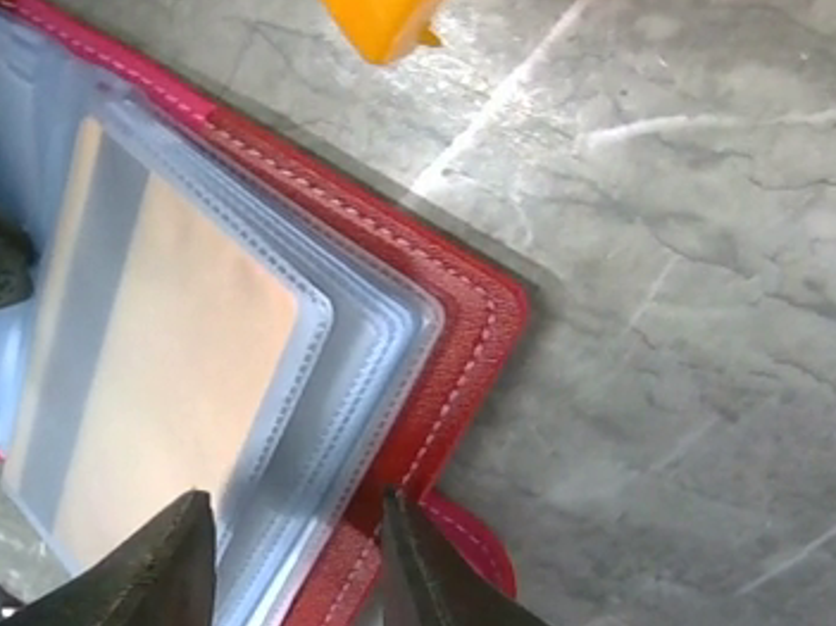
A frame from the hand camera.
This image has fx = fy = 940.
Find: distance between gripper tips and the red wallet. Roughly is fine. 5 cm
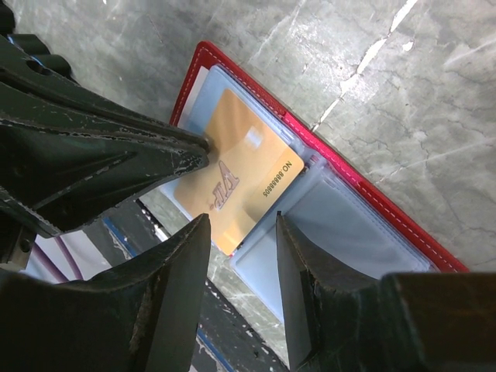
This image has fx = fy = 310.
Find: distance between gripper tips and the card. Roughly is fine. 3 cm
